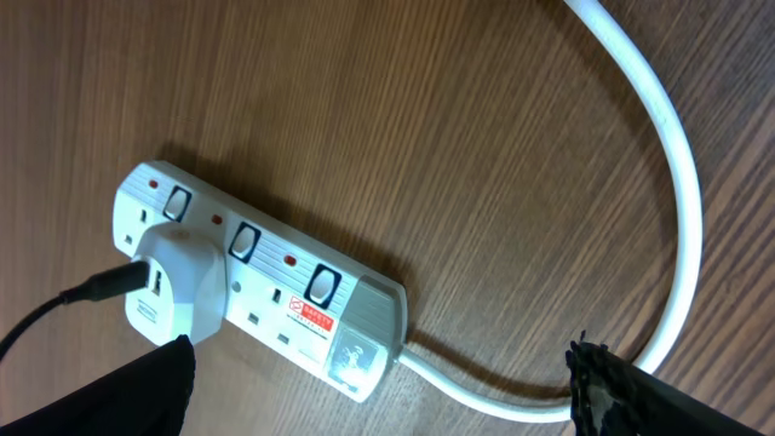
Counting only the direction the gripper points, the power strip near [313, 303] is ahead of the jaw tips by 10.0 centimetres.
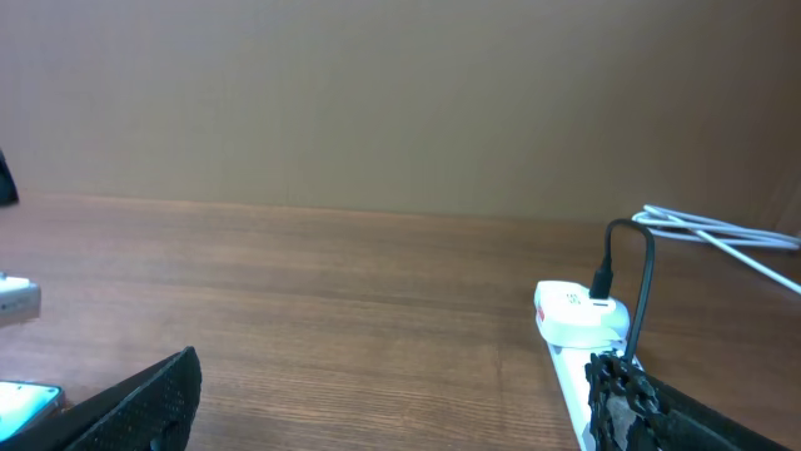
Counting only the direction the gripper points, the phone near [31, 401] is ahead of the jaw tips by 13.7 centimetres.
